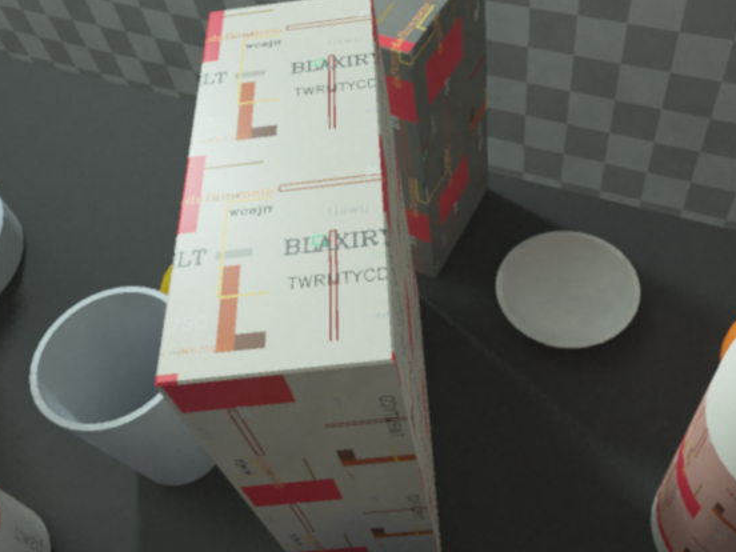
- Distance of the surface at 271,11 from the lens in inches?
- approximately 12in
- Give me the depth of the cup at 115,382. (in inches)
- approximately 16in
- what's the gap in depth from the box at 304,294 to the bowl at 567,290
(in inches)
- approximately 9in
